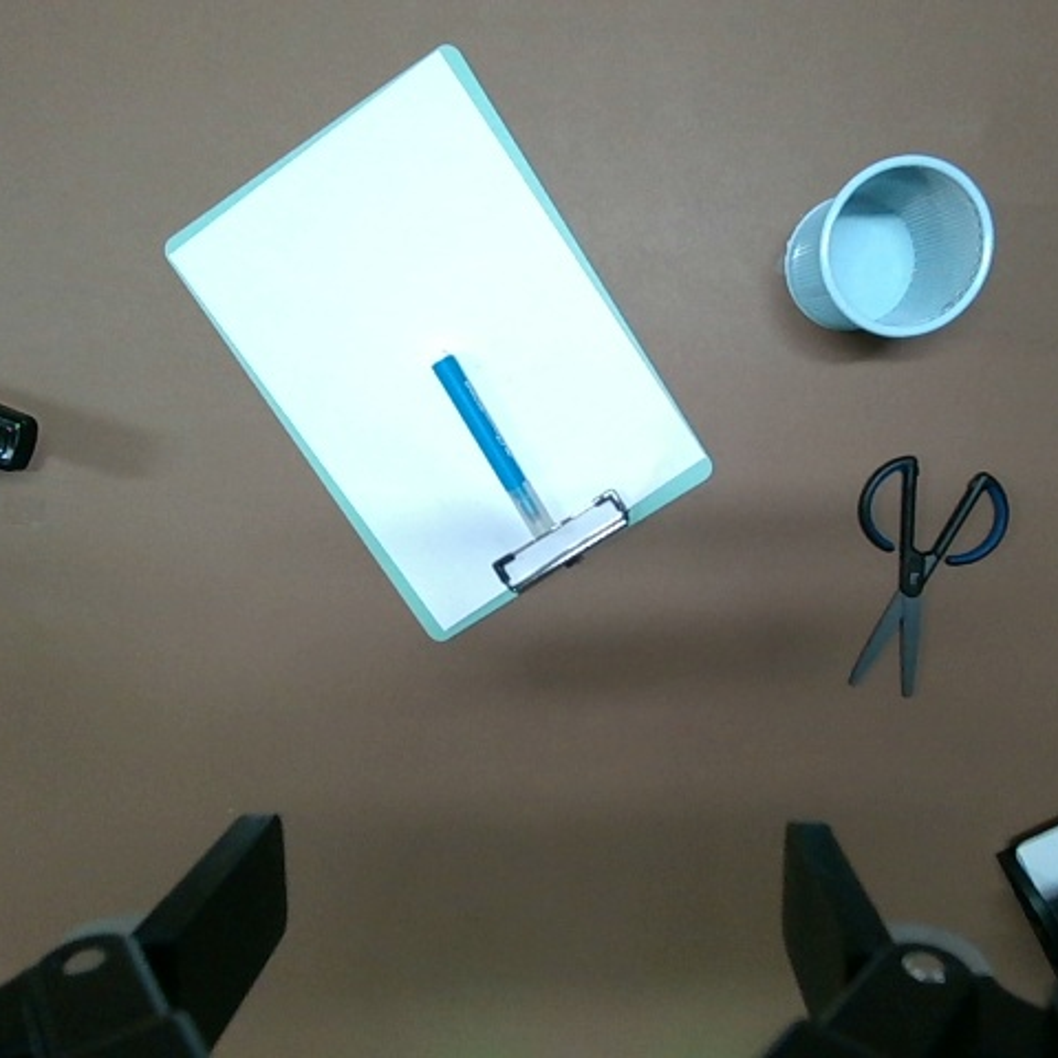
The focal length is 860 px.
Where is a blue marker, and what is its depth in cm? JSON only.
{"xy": [463, 395], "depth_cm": 53.5}
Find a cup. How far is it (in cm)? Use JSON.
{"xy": [889, 258], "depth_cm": 52.5}
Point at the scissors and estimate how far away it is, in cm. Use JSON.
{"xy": [913, 563], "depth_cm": 56.6}
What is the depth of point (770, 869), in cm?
61.3
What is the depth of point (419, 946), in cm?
62.8
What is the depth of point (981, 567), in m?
0.57
